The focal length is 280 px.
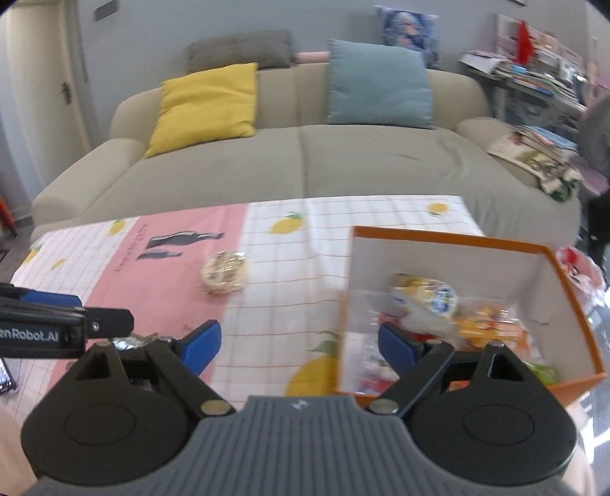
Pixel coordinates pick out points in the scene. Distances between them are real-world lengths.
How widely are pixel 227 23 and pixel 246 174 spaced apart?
0.981 metres

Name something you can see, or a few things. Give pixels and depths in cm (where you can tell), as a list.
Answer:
- cluttered desk (541,76)
- beige sofa (305,160): 81.6 cm
- clear-wrapped round snack (225,273)
- orange box (567,291)

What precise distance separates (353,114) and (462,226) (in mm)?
717

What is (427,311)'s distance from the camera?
0.917 ft

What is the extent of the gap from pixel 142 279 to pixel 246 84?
91.9 cm

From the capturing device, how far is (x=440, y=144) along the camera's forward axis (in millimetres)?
831

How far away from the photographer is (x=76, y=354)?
99 mm

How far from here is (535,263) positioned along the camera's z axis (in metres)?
0.305

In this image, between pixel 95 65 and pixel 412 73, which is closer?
pixel 412 73

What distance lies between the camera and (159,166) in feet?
2.787

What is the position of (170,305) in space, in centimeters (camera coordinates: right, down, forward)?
(-20.2, 7.3, 40.7)

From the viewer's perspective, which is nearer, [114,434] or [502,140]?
[114,434]

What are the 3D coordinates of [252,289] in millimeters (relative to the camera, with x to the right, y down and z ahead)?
(-73, 47, 424)

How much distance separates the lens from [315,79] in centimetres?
107.2

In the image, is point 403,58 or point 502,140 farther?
point 403,58

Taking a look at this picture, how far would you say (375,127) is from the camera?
0.977 m

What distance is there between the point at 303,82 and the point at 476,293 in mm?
1116

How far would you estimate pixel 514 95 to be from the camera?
1013 millimetres
